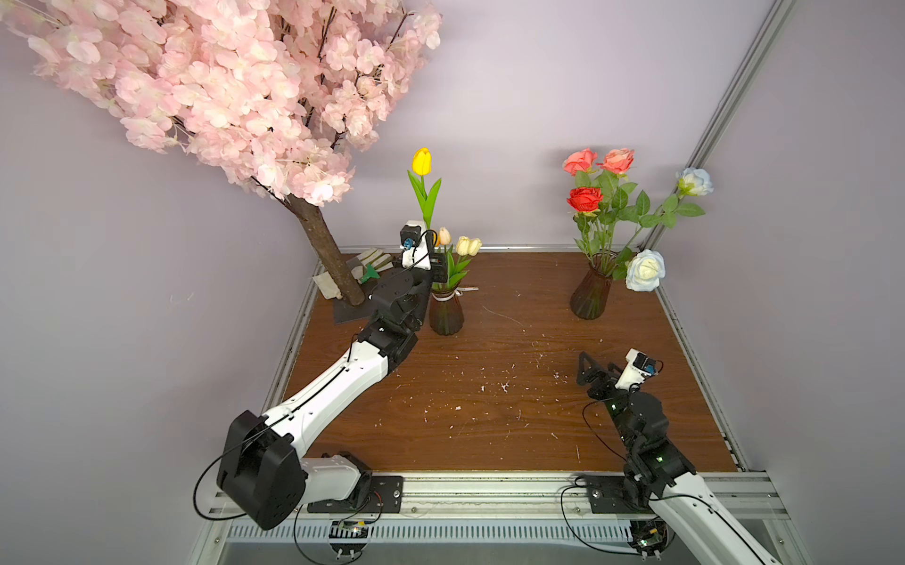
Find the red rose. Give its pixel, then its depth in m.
(585, 201), 0.792 m
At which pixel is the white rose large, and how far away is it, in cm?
(643, 273), 70.6 cm
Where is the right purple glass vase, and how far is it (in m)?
(590, 296), 0.975 m
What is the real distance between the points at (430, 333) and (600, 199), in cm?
58.3
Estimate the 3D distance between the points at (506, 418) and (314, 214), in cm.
68.0
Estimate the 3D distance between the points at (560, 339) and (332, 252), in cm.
68.3
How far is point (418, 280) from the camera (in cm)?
62.7
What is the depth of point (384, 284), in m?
0.54
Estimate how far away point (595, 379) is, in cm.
74.1
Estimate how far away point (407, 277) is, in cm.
54.5
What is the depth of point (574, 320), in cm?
104.2
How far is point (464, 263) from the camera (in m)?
0.86
